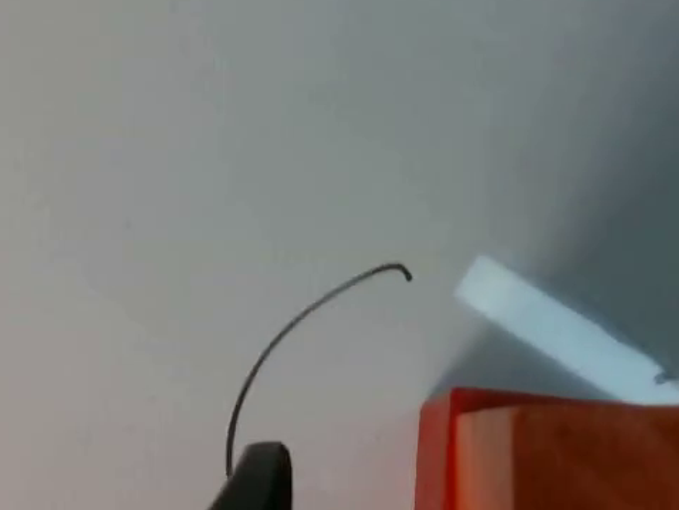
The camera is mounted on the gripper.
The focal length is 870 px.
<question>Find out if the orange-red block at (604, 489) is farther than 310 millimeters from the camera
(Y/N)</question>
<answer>N</answer>
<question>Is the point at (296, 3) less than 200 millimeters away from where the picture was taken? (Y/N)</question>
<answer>N</answer>
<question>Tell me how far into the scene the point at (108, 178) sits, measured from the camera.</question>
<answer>236 millimeters</answer>
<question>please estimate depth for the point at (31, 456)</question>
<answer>226 millimeters</answer>
